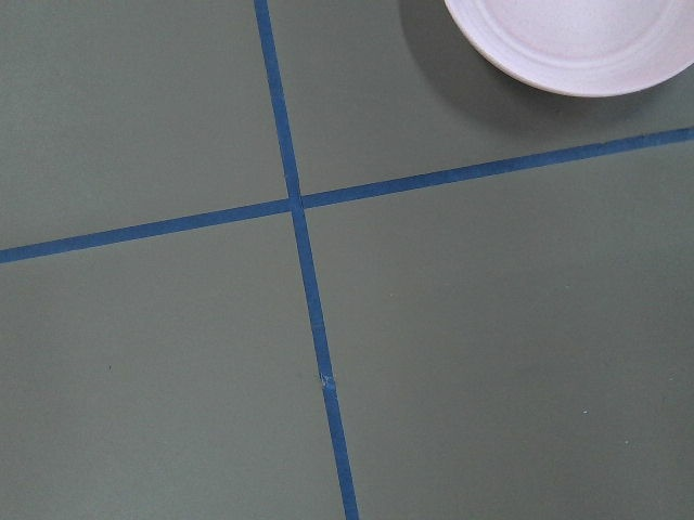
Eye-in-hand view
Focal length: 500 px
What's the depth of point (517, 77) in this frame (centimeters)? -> The depth is 35.5 centimeters.
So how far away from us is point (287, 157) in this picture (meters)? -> Approximately 0.386 meters.
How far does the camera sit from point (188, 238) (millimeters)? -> The depth is 385 millimeters.
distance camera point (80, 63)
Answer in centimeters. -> Its depth is about 38.8 centimeters.
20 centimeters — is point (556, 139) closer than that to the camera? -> no
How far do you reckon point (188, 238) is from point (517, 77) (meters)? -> About 0.268 meters.
